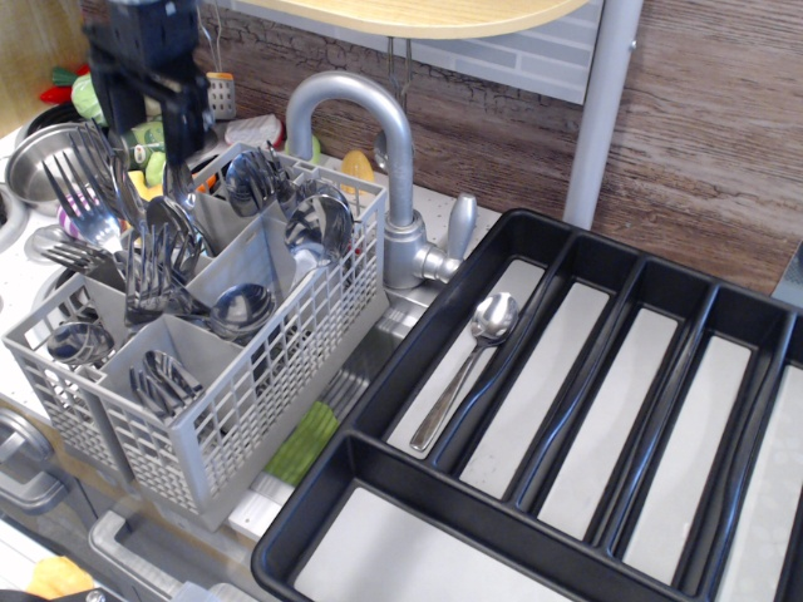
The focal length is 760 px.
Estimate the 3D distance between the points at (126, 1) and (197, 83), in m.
0.057
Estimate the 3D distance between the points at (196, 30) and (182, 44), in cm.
1.3
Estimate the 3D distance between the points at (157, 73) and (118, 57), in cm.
3.1
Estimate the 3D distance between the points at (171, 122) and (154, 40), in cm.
4.8
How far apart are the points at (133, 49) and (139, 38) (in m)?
0.012
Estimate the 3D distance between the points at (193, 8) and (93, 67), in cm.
7.7
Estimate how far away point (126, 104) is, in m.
0.514
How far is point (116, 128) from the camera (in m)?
0.516
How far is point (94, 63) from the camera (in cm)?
48.7
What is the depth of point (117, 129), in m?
0.518
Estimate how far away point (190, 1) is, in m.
0.466
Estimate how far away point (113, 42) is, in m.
0.479
